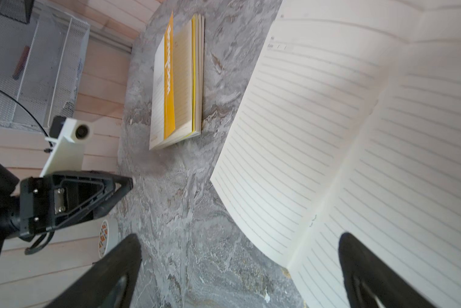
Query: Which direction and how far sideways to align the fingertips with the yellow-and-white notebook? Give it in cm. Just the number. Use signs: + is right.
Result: -11.4
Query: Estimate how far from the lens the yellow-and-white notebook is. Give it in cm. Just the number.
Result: 36.4
